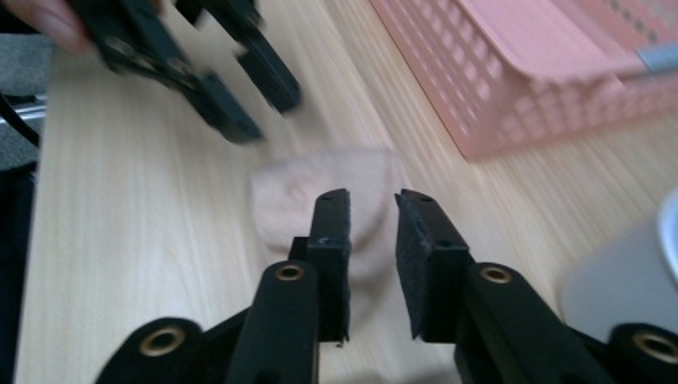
- how far the surface at 269,108 from the surface at 235,93
(in millimetres) Number only.
= 29
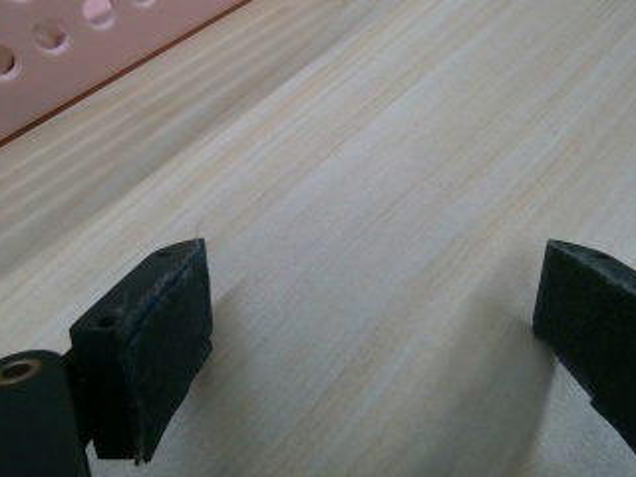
- how far the surface at 493,311 from the surface at 223,66
(in millimetres) Number only.
= 116
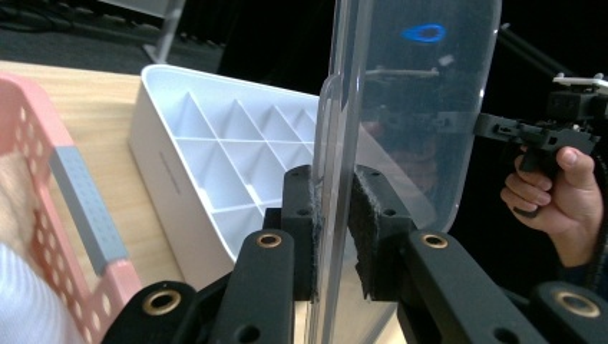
- how far the surface at 230,23 from the surface at 144,264
(in millimetres) Number only.
= 2349
